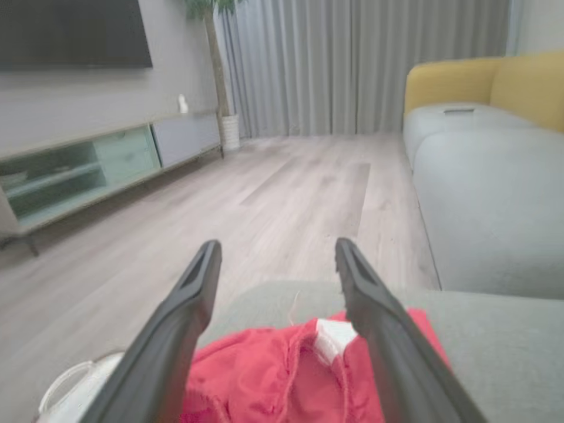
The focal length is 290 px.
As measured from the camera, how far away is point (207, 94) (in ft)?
11.165

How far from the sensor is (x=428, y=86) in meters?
2.464

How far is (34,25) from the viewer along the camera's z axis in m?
1.561

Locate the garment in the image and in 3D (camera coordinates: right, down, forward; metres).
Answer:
[275,376], at (-0.004, 0.110, 0.186)

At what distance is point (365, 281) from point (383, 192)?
5.670 ft

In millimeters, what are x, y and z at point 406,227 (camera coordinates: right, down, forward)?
(563, 71, 1302)

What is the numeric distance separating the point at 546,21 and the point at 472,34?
0.946m

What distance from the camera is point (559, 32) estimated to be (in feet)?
6.254

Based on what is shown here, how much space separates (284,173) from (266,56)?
6.861 feet

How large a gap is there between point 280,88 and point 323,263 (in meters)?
3.158

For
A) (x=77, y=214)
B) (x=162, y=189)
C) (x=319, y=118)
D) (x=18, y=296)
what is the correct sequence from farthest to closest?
(x=319, y=118)
(x=162, y=189)
(x=77, y=214)
(x=18, y=296)

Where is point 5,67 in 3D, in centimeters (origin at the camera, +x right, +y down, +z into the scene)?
(-146.6, -76.7, 144.5)

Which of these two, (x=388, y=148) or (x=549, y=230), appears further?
(x=388, y=148)

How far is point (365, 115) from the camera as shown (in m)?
3.550

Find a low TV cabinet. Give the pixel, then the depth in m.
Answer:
(64, 170), 1.603 m

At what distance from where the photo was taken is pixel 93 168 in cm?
172.9

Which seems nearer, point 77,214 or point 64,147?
point 64,147

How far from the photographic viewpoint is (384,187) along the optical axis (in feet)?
5.835

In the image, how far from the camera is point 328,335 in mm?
218
